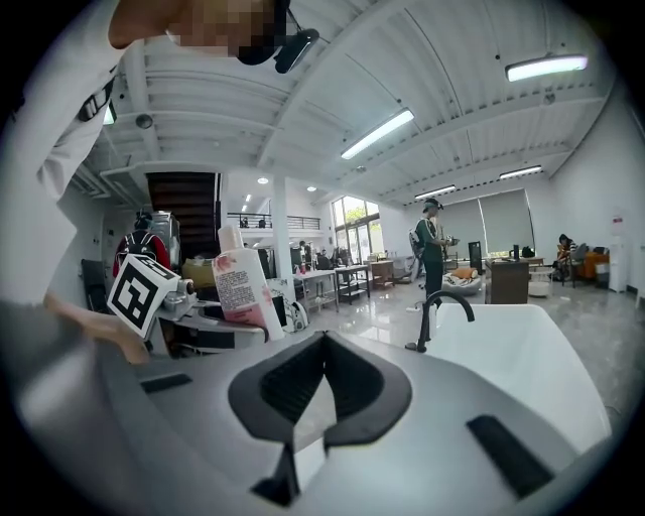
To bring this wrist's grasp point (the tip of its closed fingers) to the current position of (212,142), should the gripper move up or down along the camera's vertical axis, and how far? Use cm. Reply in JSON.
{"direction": "up", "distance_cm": 186.6}

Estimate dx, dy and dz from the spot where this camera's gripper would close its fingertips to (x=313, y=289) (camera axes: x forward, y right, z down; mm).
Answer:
(3002, -218, 605)

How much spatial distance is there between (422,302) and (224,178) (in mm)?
4333

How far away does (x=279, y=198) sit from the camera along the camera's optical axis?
2690 millimetres

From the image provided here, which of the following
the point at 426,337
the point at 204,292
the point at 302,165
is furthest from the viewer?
the point at 302,165

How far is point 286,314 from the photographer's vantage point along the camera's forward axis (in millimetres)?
2116

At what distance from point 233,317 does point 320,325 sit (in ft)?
8.06

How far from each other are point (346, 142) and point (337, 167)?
0.81 meters

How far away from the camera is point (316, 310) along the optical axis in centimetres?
304.8

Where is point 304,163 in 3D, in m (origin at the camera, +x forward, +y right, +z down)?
(2.808, -0.410, -1.955)

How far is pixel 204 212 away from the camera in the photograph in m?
2.74

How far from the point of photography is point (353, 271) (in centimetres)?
344.8

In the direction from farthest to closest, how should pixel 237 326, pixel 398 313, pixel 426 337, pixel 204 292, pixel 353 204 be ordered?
pixel 353 204
pixel 398 313
pixel 204 292
pixel 426 337
pixel 237 326

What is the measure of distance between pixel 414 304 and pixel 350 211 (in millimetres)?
3810

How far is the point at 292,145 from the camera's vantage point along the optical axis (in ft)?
7.30

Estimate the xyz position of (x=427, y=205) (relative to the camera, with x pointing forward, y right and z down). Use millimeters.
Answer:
(1923, 1531, -792)

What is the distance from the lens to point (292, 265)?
2.99 meters

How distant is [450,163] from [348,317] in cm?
436.7

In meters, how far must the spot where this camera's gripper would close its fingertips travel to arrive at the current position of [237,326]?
0.10

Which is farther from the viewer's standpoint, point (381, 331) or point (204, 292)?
point (381, 331)

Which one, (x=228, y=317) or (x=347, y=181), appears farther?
(x=347, y=181)

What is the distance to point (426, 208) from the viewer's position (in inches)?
76.49

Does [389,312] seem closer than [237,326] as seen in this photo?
No

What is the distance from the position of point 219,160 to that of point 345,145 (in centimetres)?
219.2

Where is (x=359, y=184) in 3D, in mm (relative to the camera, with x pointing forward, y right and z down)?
(3992, 982, -2090)

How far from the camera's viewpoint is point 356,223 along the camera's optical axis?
5267mm

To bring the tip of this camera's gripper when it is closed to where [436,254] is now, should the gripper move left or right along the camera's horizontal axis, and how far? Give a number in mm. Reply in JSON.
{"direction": "right", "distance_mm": 1597}
